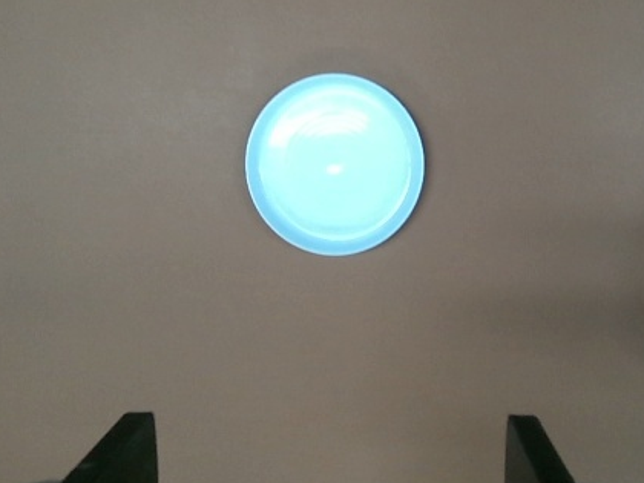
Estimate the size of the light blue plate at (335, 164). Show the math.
Real span: about 18.7 cm
Edge pixels: (335, 74), (335, 255)
Span in the image = 255 - 74 = 181 px
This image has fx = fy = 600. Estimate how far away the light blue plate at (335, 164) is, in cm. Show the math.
Distance = focal length * real span / span in the image = 600 * 18.7 / 181 = 62.0 cm
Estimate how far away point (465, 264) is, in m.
0.63
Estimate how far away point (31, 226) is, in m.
0.67
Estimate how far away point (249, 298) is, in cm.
65.6
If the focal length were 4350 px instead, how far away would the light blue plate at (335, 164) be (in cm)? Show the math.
Distance = focal length * real span / span in the image = 4350 * 18.7 / 181 = 449.4 cm
